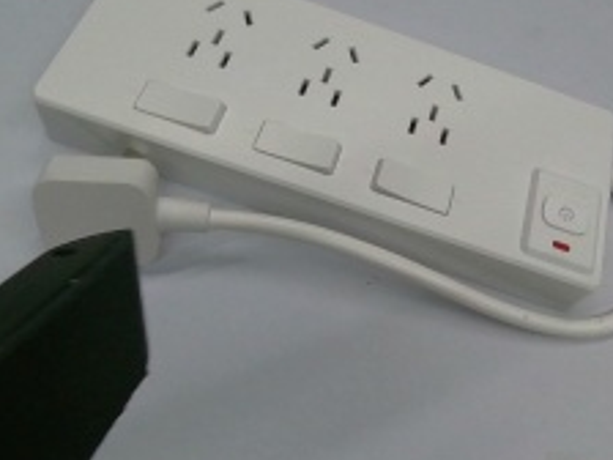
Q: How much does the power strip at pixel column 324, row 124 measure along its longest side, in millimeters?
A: 210
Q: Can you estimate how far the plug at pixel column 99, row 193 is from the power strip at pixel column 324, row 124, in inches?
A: 3.2
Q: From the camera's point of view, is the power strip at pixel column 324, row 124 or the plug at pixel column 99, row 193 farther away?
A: power strip
